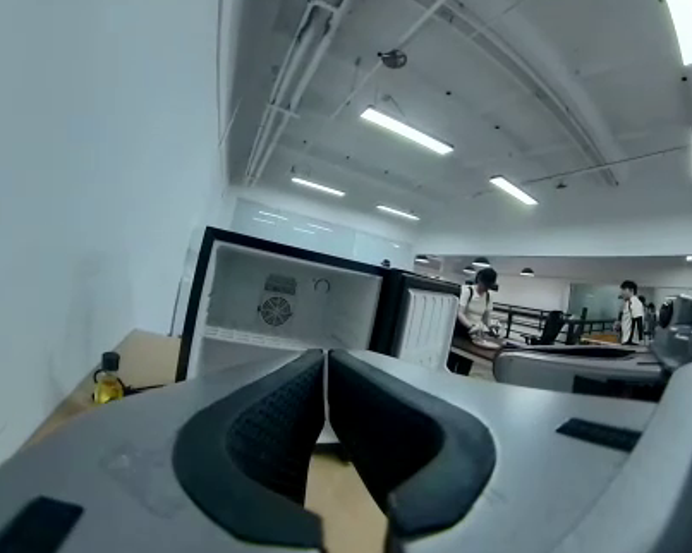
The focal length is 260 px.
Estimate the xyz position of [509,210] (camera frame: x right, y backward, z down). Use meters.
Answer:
(3.326, -4.743, -1.208)

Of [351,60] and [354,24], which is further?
[351,60]

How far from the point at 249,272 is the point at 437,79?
2.943 meters

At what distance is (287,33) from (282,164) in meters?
2.862

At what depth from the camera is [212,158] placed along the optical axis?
185.1 cm

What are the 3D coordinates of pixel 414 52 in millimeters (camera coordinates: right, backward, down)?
(750, -1950, -2166)

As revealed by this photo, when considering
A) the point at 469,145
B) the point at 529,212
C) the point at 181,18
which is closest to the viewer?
the point at 181,18

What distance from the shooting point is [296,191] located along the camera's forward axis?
4762 millimetres

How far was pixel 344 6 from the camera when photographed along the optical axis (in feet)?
3.379

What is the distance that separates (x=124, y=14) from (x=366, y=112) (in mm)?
2336

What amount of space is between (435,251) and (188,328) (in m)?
5.387

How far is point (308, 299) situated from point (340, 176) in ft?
14.980

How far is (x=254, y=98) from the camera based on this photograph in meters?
2.518

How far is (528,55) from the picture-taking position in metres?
1.544

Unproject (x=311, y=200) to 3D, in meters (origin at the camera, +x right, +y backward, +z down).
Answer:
(-0.664, -4.871, -1.488)

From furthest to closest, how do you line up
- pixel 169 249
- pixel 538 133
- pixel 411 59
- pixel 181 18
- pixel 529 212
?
1. pixel 529 212
2. pixel 538 133
3. pixel 411 59
4. pixel 169 249
5. pixel 181 18

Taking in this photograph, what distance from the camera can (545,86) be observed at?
178.2 cm

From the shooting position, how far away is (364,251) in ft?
17.086

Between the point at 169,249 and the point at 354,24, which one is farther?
the point at 354,24

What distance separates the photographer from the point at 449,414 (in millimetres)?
68

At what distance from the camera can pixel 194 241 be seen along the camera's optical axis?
1980 mm

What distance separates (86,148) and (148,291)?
2.984 ft

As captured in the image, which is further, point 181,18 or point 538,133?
point 538,133
